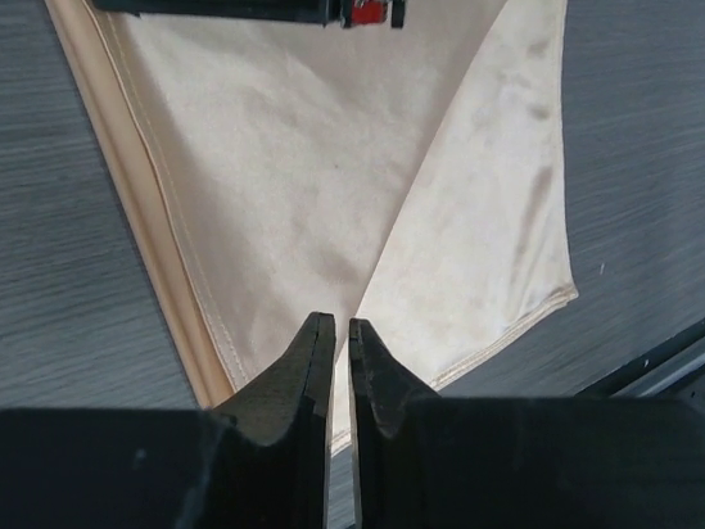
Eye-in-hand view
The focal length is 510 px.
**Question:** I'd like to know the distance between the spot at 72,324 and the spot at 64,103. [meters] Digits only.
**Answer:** 0.08

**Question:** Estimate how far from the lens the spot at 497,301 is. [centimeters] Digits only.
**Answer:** 31

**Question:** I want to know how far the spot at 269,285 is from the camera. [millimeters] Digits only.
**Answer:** 224

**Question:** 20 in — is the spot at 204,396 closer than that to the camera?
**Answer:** yes

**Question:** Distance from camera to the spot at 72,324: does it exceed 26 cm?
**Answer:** no

